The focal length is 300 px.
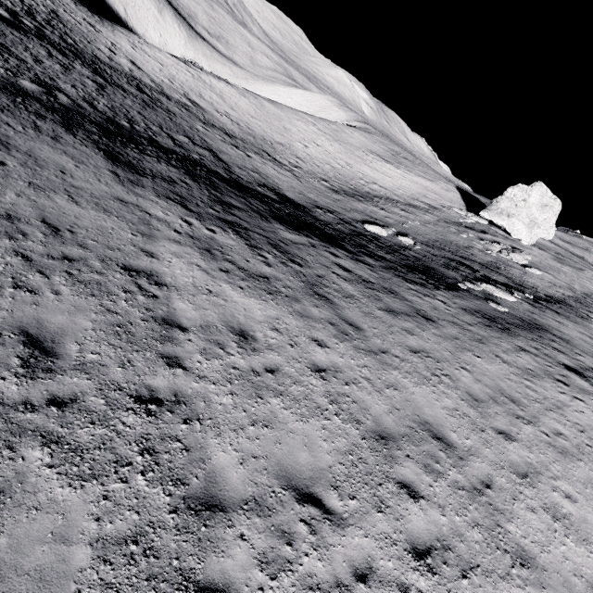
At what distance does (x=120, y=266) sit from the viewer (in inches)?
324

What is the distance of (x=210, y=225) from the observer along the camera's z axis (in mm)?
12164

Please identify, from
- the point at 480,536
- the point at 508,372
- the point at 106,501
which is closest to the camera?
the point at 106,501

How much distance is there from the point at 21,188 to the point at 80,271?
402 centimetres

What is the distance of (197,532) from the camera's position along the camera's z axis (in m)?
4.58

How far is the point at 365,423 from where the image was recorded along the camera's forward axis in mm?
7246

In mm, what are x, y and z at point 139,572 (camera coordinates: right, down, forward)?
(-2125, 3730, 4012)

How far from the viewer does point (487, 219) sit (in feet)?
117

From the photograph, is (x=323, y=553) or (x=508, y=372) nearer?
(x=323, y=553)

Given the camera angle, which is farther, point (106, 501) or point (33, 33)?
point (33, 33)

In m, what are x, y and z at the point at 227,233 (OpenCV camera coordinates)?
(-2.85, -2.62, 12.23)

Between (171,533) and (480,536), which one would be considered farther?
(480,536)

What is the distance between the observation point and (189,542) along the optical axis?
4449 millimetres

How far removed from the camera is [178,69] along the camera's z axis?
3562 centimetres

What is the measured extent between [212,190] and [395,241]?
1317 centimetres

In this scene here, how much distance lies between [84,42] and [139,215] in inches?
1085

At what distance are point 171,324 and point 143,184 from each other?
8.27 m

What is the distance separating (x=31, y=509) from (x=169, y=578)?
2.11 m

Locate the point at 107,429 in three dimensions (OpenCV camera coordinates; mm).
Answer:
(-3265, 2291, 5109)

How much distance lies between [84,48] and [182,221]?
25683 mm

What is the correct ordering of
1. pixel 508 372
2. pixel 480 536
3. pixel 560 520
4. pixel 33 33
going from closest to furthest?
pixel 480 536, pixel 560 520, pixel 508 372, pixel 33 33

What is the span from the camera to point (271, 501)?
17.3 ft

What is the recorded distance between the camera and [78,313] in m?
6.53
